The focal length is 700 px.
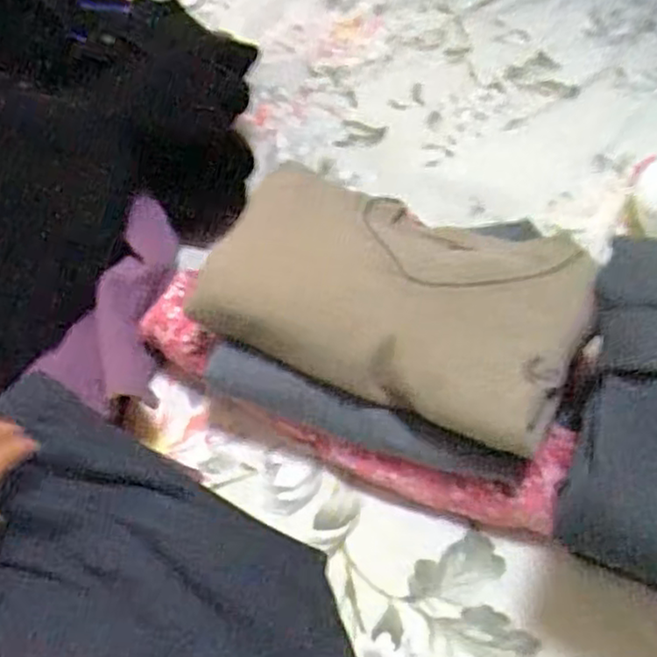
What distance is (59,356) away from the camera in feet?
2.33

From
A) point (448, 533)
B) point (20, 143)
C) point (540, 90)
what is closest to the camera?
point (448, 533)

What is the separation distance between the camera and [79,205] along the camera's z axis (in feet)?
3.07

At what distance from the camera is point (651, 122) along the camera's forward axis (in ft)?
3.18

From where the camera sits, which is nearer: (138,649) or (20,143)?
(138,649)

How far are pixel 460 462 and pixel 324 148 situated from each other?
52.5cm

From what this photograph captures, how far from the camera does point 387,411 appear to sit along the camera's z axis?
1.950 ft

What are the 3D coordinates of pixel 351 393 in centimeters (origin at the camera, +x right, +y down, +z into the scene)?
(2.0, 5.7, 60.6)

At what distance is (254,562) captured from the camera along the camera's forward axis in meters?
0.59

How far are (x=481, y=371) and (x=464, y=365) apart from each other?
0.01m

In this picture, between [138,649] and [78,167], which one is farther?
[78,167]

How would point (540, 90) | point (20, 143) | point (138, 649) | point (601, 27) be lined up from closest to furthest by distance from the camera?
1. point (138, 649)
2. point (20, 143)
3. point (540, 90)
4. point (601, 27)

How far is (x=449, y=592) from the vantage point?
58.8 centimetres

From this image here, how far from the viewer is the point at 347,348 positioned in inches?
23.76

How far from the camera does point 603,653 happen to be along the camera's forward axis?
21.65 inches

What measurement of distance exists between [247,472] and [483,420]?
0.771ft

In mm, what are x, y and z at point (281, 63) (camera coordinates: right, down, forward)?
(-72, -407, 1076)

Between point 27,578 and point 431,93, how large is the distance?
80.2 centimetres

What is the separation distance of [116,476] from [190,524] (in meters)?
0.08

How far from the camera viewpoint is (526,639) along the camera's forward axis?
562 mm

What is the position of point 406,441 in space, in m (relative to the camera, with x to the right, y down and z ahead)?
(0.066, 0.095, 0.593)

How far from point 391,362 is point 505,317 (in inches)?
4.13

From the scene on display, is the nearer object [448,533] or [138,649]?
[138,649]
